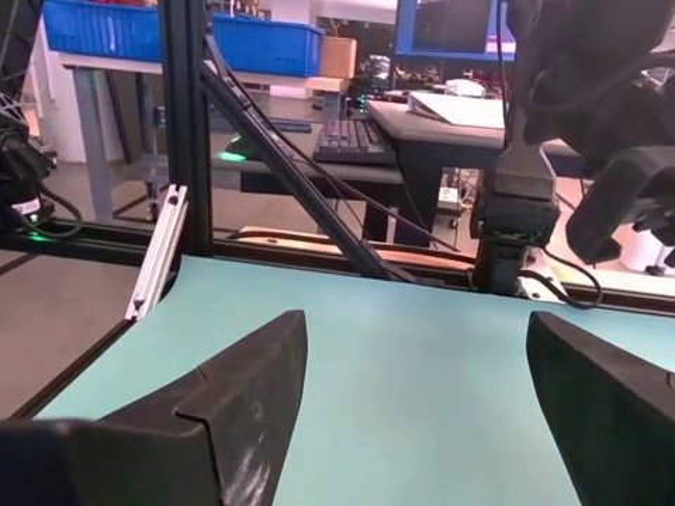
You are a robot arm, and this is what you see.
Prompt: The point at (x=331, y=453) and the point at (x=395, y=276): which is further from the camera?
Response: point at (x=395, y=276)

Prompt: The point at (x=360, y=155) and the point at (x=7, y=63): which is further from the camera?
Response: point at (x=360, y=155)

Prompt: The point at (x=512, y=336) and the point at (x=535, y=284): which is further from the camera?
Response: point at (x=535, y=284)

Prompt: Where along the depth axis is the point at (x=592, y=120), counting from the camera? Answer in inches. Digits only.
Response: 10.6

